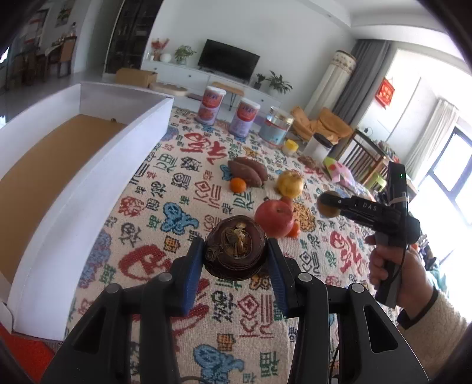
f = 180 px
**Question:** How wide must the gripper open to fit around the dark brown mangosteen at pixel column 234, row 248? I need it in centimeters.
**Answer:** ~4.1 centimeters

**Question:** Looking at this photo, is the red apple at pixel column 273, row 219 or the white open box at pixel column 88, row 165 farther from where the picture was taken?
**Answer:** the red apple

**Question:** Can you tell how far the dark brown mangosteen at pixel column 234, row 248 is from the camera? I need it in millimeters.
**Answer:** ~107 millimeters

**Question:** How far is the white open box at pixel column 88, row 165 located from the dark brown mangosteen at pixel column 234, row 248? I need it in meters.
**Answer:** ~0.169 meters

